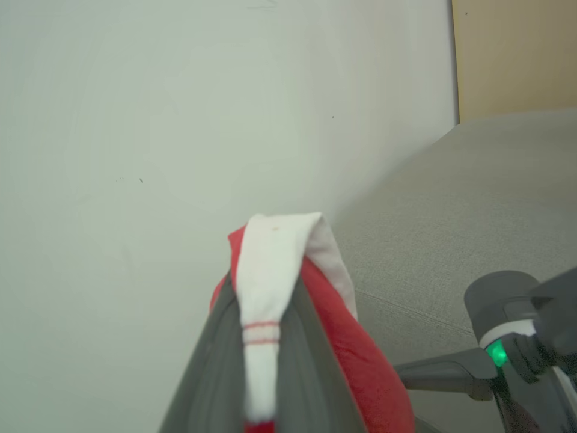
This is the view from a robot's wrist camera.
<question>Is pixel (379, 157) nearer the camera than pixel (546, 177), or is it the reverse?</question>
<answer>Pixel (546, 177)</answer>
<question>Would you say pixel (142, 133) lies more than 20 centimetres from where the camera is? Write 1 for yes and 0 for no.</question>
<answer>1</answer>
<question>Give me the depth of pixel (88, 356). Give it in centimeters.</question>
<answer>47.1 centimetres</answer>
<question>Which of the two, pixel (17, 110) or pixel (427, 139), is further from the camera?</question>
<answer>Pixel (427, 139)</answer>
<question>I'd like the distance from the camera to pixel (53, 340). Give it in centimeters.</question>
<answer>43.2 centimetres</answer>
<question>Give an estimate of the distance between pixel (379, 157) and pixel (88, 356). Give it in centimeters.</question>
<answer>101.1 centimetres</answer>
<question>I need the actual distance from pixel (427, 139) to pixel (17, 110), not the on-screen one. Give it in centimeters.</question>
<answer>136.6 centimetres</answer>
